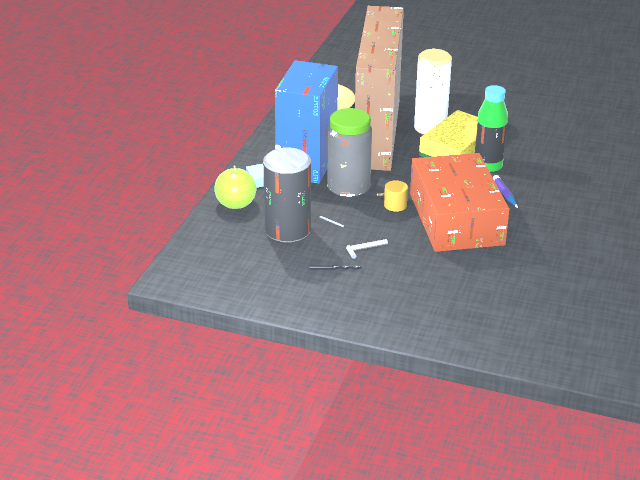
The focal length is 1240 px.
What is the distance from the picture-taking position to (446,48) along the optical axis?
2276 mm

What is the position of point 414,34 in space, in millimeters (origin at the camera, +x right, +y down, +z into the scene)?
(177, -385, 2324)

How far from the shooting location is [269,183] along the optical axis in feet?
5.61

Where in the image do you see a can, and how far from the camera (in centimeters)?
[287,194], 170.8 centimeters

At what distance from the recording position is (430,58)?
1.94m

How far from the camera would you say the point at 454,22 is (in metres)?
2.37

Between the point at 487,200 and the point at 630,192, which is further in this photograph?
the point at 630,192

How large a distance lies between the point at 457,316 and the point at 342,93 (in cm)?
60.8

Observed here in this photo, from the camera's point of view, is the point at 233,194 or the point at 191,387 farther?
the point at 191,387

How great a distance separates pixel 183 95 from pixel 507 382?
220.7cm

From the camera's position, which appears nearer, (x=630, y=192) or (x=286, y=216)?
(x=286, y=216)

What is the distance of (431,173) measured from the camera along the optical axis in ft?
5.89

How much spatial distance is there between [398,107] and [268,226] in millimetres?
435

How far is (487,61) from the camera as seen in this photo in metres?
2.23

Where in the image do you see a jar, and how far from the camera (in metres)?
[349,152], 1.806 metres

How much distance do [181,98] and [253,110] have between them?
0.722 feet

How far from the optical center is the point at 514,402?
2.50 metres

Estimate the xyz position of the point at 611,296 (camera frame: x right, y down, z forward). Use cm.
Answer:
(39.0, 7.6, 166.0)

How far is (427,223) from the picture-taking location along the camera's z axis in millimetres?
1770
